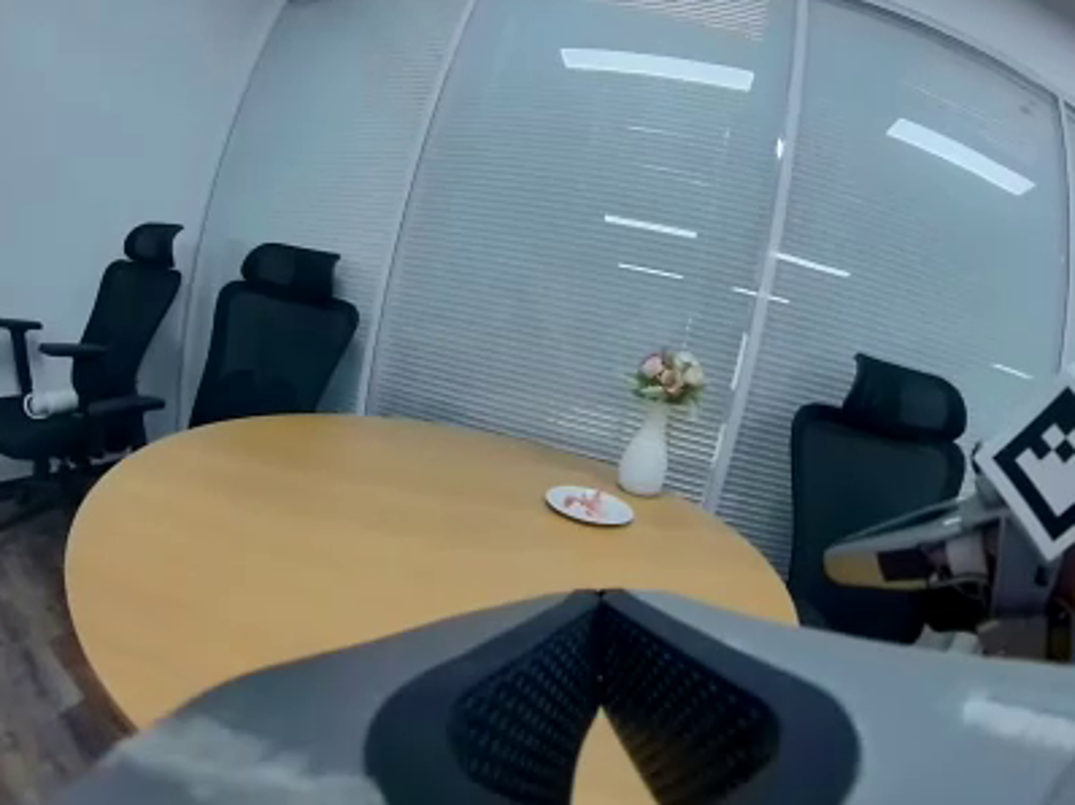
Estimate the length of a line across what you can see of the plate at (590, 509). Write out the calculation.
True size ≈ 15.8 cm
Opposite edges: (544, 495), (633, 517)
Apparent size = √((633 - 544)² + (517 - 495)²) = 92 px
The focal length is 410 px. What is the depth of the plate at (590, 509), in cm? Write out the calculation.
Depth = focal length × true size / apparent size = 410 × 15.8 / 92 = 70.4 cm
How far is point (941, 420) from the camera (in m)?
0.786
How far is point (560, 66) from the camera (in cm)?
107.4
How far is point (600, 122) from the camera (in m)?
1.065
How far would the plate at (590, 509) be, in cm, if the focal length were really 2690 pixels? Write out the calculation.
Depth = focal length × true size / apparent size = 2690 × 15.8 / 92 = 462.0 cm
